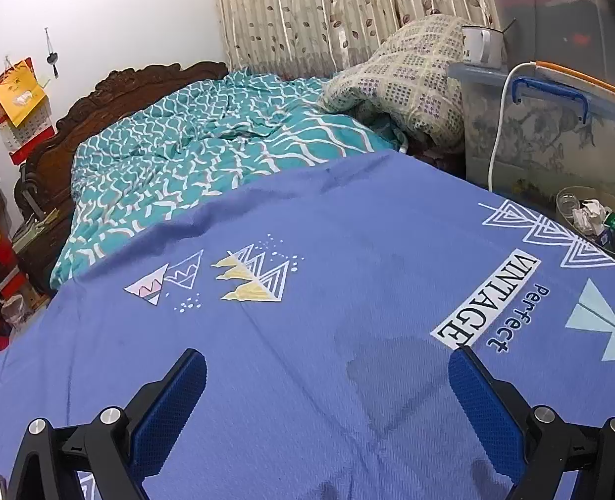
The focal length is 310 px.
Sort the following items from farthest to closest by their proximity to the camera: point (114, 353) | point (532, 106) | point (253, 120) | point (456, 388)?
point (253, 120) → point (532, 106) → point (114, 353) → point (456, 388)

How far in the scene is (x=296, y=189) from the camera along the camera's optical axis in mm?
536

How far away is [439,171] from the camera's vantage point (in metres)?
0.50

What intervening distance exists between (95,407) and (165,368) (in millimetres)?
104

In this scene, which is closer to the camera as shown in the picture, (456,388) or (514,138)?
(456,388)

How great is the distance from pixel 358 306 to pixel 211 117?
1.57 meters

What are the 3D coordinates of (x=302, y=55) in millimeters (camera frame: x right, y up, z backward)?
(-48, 1175, -1561)

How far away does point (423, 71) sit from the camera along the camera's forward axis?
59.9cm

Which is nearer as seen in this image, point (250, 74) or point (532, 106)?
point (532, 106)

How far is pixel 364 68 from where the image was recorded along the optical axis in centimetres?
67.4

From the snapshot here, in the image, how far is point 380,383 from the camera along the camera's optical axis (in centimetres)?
21.6

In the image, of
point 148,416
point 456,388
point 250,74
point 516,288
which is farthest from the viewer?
point 250,74

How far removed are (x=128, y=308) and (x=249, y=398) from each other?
260 millimetres

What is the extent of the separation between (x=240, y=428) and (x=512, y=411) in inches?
8.18

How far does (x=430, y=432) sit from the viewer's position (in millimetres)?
173

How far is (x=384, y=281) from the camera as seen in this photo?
0.31 metres

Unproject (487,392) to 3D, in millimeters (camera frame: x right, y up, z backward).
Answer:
(55, -43, -73)

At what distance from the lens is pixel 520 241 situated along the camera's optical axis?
306 millimetres

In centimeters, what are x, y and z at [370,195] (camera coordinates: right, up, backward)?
(9.9, 8.7, -47.0)

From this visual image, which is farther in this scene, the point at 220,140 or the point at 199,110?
the point at 199,110

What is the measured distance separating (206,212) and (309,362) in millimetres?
362

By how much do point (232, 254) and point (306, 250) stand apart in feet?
0.37

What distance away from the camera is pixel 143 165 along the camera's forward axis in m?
1.15
